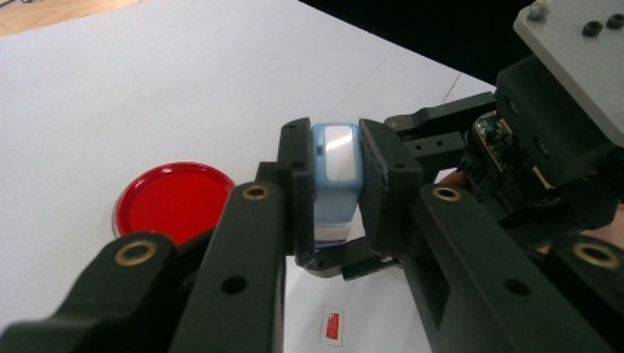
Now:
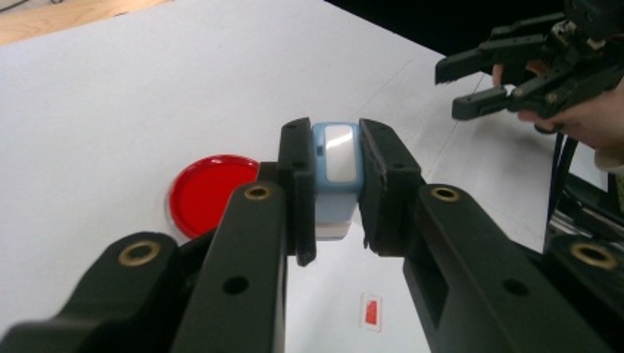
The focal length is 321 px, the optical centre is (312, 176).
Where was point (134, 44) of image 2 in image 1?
[94, 47]
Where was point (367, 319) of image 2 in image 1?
[328, 334]
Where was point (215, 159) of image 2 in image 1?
[166, 168]
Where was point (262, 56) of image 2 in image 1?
[231, 58]
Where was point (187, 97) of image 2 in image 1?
[147, 102]
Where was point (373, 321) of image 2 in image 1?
[334, 335]
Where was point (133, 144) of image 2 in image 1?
[84, 153]
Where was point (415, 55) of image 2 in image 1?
[391, 55]
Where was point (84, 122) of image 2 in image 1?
[31, 130]
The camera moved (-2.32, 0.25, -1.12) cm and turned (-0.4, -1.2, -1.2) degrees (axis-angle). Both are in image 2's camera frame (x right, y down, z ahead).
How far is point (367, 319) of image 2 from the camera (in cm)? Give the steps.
Same point in image 1: (328, 334)
Lens distortion: small
Corrected for the turn = (328, 334) rotated by (0.4, 1.2, 1.2) degrees = (331, 332)
Parallax in x = 331 - 367 = -36 px
Pixels from centre = 331 - 312 = 19 px
Depth = (focal length * move right - pixels from centre * move ahead) / parallax = (321 * (-2.32) - 19 * (-1.12)) / (-36) = (-744.72 - (-21.28)) / (-36) = -723.44 / (-36) = 20.1 cm
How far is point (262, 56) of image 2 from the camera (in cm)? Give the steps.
Same point in image 1: (231, 58)
Lens distortion: small
Corrected for the turn = (231, 58) rotated by (0.4, 1.2, 1.2) degrees = (240, 54)
Parallax in x = 240 - 262 = -22 px
Pixels from centre = 240 - 312 = -72 px
Depth = (focal length * move right - pixels from centre * move ahead) / parallax = (321 * (-2.32) - (-72) * (-1.12)) / (-22) = (-744.72 - 80.64) / (-22) = -825.36 / (-22) = 37.5 cm
